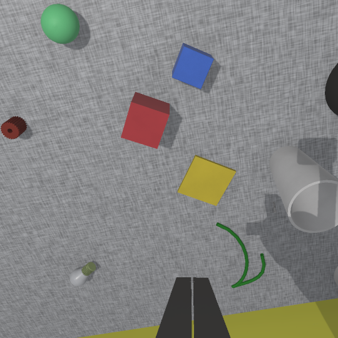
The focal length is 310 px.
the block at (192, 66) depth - 34.7 cm
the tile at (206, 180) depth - 45.1 cm
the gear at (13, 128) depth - 39.7 cm
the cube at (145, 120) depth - 36.7 cm
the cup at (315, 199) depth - 39.2 cm
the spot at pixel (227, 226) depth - 49.7 cm
